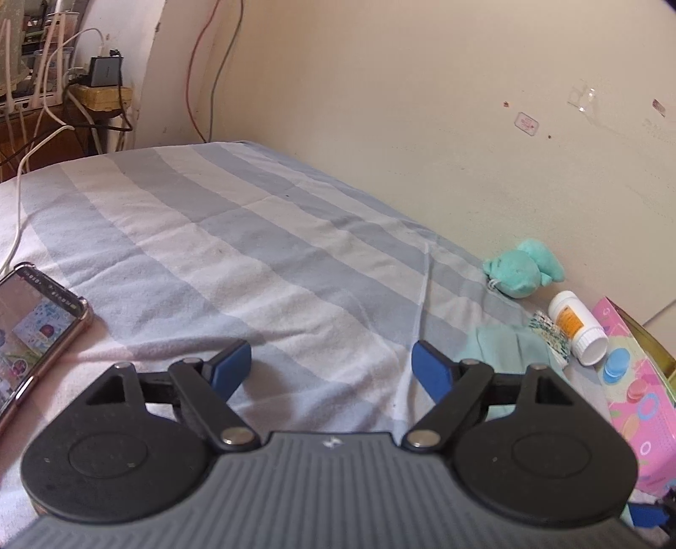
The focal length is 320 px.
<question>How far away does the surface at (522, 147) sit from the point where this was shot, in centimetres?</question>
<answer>36.2 centimetres.</answer>
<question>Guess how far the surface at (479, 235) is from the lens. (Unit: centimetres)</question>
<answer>44.1 centimetres.</answer>
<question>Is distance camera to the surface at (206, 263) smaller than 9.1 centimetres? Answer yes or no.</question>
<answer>No.</answer>
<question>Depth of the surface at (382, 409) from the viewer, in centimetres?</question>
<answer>16.0 centimetres.</answer>
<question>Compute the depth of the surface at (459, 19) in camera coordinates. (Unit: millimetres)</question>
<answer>316 millimetres.</answer>
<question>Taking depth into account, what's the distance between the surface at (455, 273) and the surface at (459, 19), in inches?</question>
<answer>14.6 inches.</answer>
